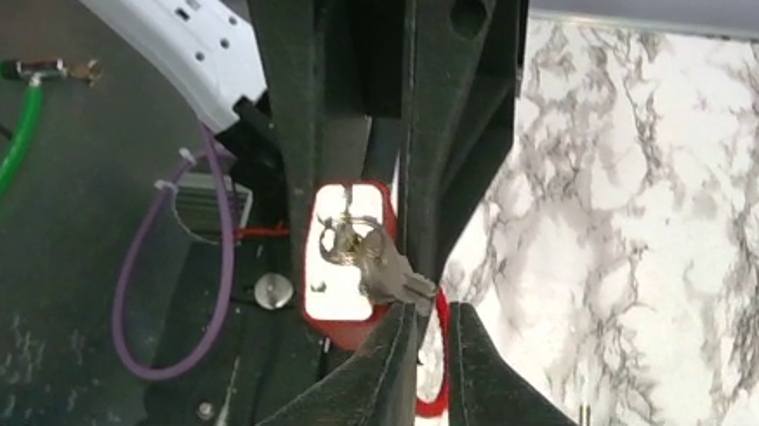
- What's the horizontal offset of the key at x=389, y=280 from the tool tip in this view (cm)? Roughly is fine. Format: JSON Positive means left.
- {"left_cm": 1}
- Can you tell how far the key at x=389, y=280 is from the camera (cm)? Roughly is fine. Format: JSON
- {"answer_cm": 15}
